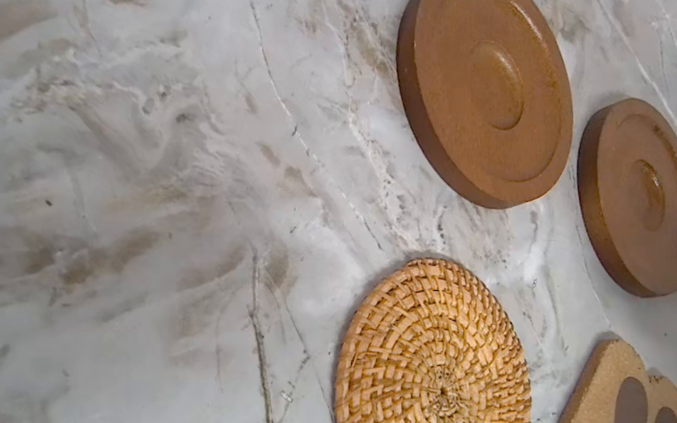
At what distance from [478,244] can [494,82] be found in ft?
0.243

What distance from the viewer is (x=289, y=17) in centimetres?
21.2

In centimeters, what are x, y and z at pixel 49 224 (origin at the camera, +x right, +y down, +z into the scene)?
(-8.4, 0.4, 14.3)

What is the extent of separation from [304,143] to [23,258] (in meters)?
0.105

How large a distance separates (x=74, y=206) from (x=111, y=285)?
0.081 feet

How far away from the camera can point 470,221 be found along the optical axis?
0.247 metres

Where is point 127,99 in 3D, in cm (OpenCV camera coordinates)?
(-6.8, -3.2, 16.6)

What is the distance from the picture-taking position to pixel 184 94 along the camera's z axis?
0.585ft

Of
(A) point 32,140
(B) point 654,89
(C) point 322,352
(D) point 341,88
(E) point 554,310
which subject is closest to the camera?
(A) point 32,140

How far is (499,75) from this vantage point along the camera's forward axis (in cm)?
26.9

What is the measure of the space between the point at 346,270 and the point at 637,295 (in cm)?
20.3

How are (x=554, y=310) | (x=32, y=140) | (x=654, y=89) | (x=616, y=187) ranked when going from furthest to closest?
(x=654, y=89), (x=616, y=187), (x=554, y=310), (x=32, y=140)

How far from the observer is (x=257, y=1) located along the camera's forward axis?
20.4 centimetres

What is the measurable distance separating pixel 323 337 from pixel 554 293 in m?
0.143

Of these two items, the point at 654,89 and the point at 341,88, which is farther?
the point at 654,89

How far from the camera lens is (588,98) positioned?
0.327 meters

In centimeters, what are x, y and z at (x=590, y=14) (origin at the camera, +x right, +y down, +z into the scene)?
(14.8, -10.6, 34.5)

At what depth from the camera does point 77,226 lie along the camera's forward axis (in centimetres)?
14.8

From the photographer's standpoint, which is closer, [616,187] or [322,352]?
[322,352]

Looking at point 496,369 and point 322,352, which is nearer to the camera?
point 322,352

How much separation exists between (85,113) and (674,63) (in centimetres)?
39.7

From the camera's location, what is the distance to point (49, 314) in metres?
0.137

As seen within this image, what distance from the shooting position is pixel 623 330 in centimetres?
30.1
